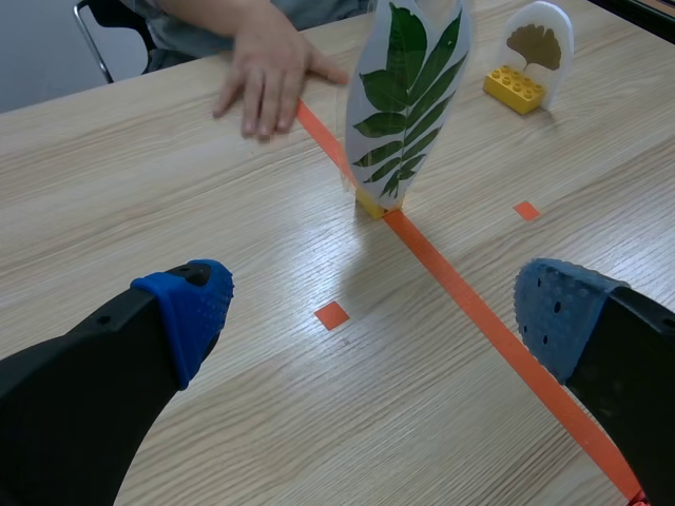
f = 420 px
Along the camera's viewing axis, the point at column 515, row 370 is 0.30 metres out.
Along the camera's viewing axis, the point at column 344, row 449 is 0.27 metres out.
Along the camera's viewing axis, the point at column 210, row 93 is 0.48 metres out.
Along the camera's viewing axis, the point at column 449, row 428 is 0.28 metres out.
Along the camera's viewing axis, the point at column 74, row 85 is 1.01 metres out.
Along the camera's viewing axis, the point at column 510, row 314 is 0.33 metres out.
